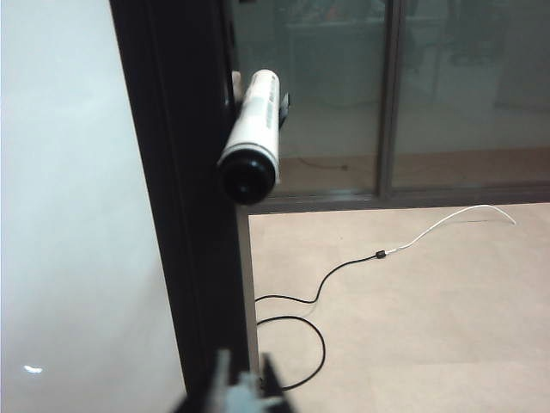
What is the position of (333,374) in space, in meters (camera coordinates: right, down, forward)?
(0.145, 0.454, 1.052)

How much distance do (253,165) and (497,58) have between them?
1792 mm

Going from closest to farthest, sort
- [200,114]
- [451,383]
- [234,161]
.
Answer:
[234,161]
[200,114]
[451,383]

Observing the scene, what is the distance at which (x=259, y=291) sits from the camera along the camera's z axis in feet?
4.442

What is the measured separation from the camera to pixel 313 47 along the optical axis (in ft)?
5.137

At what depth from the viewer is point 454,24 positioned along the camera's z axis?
1.501 meters

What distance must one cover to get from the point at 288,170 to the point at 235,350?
1.652m

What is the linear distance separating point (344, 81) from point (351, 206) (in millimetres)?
560

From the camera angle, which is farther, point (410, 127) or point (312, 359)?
point (410, 127)

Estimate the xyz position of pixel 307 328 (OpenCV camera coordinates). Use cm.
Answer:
(8.4, 37.7, 120.1)

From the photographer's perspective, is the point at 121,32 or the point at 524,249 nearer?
the point at 121,32

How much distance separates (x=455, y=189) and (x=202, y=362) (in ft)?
6.020

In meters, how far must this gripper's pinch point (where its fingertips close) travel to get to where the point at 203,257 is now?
0.069

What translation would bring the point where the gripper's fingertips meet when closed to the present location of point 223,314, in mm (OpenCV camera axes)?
(-16, 11, 77)

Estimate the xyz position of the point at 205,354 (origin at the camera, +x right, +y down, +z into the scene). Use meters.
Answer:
(-0.034, 0.069, 0.182)

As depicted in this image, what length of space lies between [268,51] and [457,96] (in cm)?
80.2

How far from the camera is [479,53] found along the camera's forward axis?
5.082ft

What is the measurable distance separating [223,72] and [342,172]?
1715mm

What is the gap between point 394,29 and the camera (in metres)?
1.504

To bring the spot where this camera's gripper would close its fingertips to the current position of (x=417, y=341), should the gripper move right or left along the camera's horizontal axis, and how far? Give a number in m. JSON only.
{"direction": "right", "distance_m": 0.409}

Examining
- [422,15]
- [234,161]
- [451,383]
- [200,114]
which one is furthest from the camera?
[422,15]

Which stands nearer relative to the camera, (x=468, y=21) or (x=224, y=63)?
(x=224, y=63)

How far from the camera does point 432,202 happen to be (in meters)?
1.802

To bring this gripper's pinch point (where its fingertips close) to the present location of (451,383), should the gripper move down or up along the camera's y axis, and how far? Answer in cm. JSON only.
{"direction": "down", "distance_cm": 42.6}

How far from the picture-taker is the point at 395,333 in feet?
3.843

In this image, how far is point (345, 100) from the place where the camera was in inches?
65.29

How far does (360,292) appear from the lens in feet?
4.367
